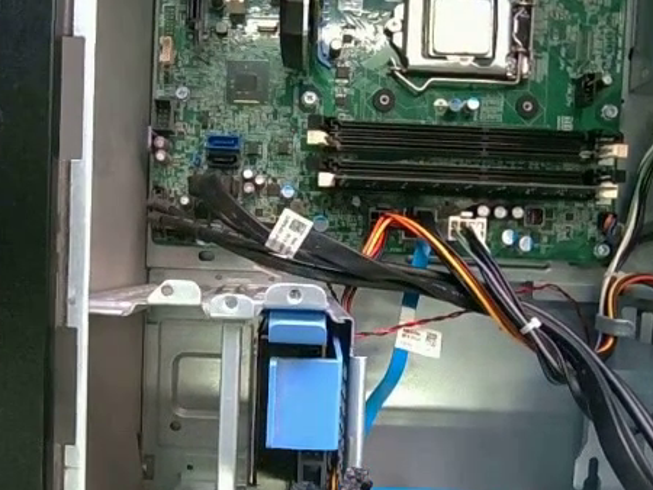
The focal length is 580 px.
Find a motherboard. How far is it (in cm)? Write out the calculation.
Position in the image: (357, 73)
Endpoints: (155, 88), (620, 96)
Size in the image = √((620 − 155)² + (96 − 88)²) = 465 px
Physical size ≈ 24.2 cm
Depth = focal length × physical size / size in the image = 580 × 24.2 / 465 = 30.2 cm
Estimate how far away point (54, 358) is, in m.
0.150
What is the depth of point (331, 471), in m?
0.172
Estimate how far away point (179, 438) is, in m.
0.319
